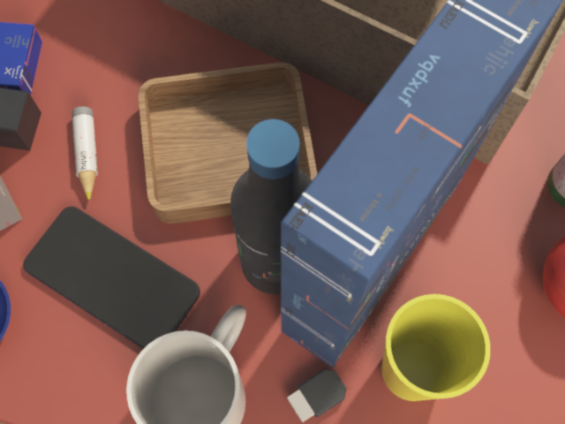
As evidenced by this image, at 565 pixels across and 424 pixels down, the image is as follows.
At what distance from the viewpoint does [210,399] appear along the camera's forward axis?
60.9 centimetres

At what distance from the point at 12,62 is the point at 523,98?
43.5cm

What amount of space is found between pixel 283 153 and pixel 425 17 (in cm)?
36.1

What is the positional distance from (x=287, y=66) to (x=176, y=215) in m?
0.165

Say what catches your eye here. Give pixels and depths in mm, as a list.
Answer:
- phone [111,277]: 639 mm
- tray [213,134]: 690 mm

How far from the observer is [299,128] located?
691mm

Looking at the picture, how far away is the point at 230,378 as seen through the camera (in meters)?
0.615

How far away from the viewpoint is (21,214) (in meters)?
0.667

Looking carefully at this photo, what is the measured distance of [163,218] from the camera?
654 mm

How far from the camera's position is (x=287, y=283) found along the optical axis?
1.565ft

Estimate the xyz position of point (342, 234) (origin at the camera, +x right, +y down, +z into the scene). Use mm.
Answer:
(29, 11, 374)

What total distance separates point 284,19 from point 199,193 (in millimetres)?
165

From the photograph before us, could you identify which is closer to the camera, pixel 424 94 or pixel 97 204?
pixel 424 94

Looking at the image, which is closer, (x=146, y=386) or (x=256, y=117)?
(x=146, y=386)

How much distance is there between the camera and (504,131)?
623 millimetres

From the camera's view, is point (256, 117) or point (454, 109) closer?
point (454, 109)

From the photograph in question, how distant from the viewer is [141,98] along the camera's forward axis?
0.670m

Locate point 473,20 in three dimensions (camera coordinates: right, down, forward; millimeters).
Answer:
(103, -103, 416)
